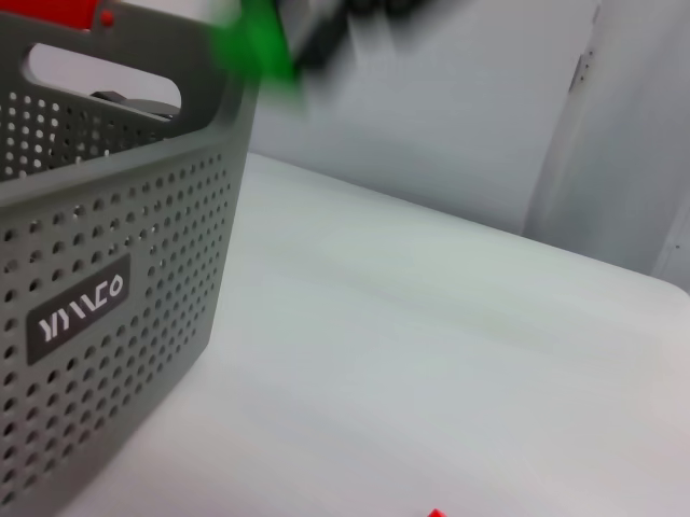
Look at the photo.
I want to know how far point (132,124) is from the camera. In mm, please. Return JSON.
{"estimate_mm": 417}

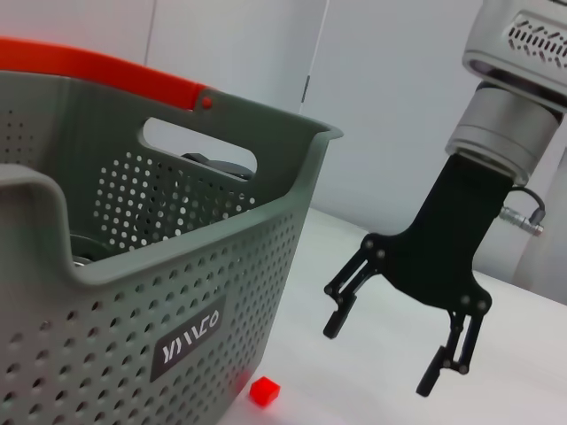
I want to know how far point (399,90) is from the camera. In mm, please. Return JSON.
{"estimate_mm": 829}

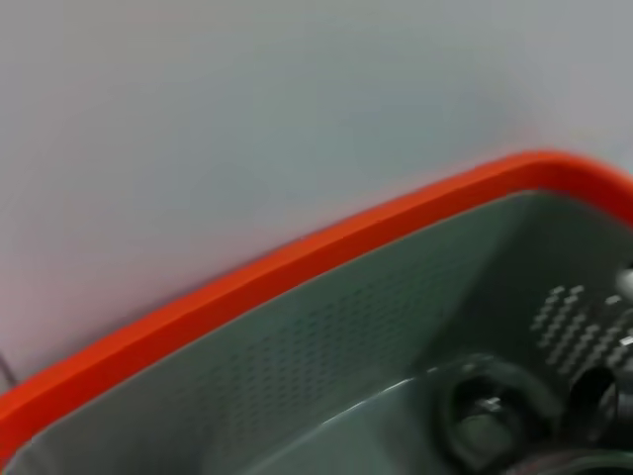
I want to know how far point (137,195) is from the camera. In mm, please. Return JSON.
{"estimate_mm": 237}

